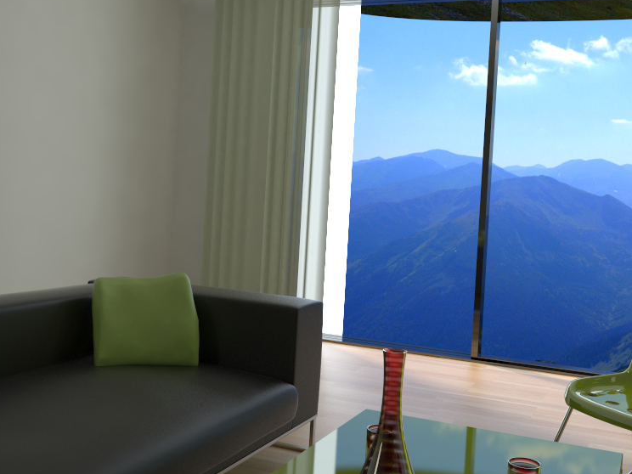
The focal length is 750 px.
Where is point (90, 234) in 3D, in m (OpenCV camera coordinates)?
(-1.50, -0.02, 5.10)

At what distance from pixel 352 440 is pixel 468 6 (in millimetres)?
9744

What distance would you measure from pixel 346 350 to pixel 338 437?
9.49 ft

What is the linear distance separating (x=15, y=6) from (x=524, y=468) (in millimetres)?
3926

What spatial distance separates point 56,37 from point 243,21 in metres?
1.38

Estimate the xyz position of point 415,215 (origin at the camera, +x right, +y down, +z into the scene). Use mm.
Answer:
(1481, -322, 11108)

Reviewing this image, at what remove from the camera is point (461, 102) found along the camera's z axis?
10.9 metres

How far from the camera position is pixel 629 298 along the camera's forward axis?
10.3m

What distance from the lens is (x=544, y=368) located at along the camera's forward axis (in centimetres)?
479

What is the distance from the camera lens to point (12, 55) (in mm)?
4381

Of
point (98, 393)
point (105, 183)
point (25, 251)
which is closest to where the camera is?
point (98, 393)

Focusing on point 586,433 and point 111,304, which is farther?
point 586,433

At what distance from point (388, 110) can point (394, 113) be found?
10cm

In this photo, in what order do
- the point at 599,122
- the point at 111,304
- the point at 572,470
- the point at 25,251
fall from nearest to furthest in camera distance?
the point at 572,470 → the point at 111,304 → the point at 25,251 → the point at 599,122

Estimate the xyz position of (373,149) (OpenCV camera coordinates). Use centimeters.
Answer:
(85, -129, 1102)

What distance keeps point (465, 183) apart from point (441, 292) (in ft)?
5.40

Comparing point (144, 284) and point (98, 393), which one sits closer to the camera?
point (98, 393)

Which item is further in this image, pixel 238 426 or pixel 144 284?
pixel 144 284

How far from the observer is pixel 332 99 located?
5.15 metres

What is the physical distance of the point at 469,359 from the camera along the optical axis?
195 inches

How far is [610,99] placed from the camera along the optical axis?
404 inches

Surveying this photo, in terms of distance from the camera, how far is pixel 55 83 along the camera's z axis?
15.4 ft

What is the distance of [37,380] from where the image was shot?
256 centimetres
